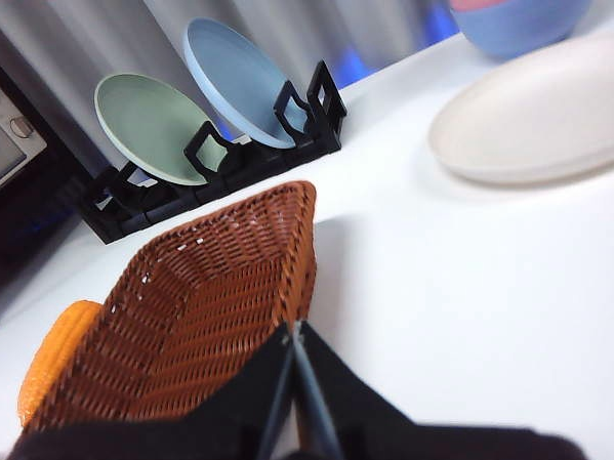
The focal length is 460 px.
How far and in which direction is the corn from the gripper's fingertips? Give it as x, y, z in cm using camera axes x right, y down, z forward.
(-21.4, 7.1, 27.8)
